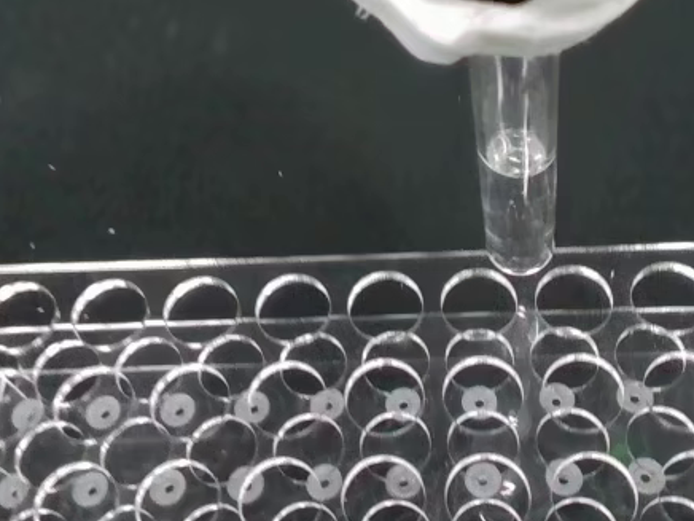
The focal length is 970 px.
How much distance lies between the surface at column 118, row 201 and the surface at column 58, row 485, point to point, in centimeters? About 10.5 cm.
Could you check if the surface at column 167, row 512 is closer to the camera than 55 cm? Yes.
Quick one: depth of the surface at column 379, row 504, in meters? About 0.292 m.
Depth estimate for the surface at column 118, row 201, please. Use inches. 14.2 in.
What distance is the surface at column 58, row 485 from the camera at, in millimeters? 305 mm or so.
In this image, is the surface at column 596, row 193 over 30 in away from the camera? No.
